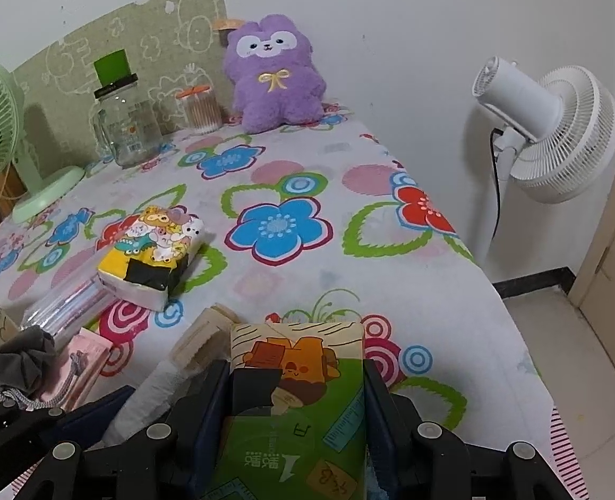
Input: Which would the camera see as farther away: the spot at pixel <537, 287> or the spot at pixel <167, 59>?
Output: The spot at pixel <537, 287>.
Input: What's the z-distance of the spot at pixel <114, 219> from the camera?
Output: 31.5 cm.
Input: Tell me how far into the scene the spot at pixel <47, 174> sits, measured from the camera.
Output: 54.7 cm.
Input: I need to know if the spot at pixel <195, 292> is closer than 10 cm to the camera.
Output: No.
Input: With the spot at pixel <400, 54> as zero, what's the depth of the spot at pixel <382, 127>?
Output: 9.0 cm.
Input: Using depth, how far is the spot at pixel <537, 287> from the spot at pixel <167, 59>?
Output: 132.3 cm.
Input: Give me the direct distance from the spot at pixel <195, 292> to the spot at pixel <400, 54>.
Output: 57.2 cm.
